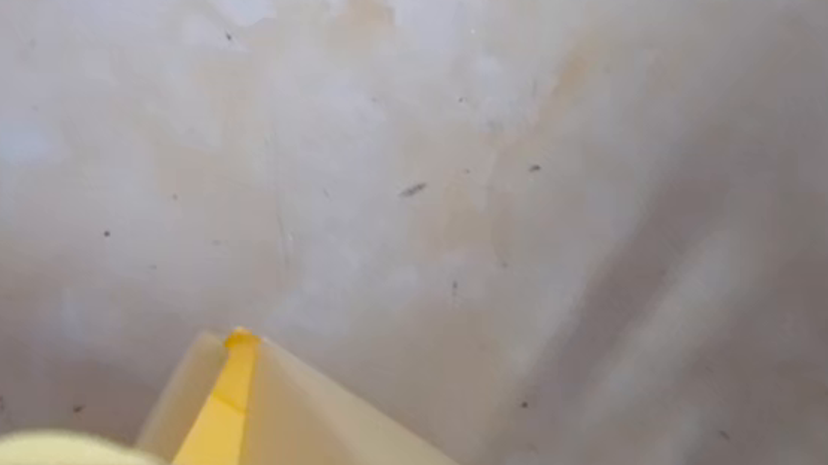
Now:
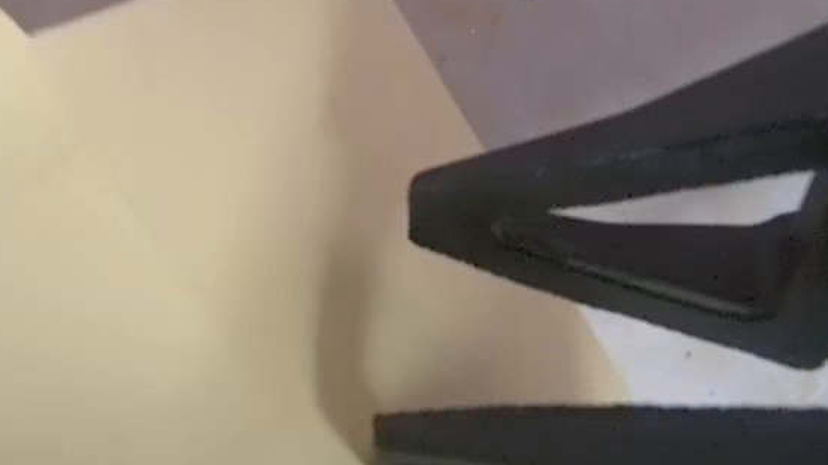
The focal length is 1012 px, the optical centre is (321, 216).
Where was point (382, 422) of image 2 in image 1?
moved
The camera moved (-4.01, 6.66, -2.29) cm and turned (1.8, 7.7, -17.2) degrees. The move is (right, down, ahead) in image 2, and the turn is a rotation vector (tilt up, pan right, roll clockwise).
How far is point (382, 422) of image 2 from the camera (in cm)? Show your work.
Match in image 1: it moved, so can't triangulate
Depth ≈ 13.6 cm
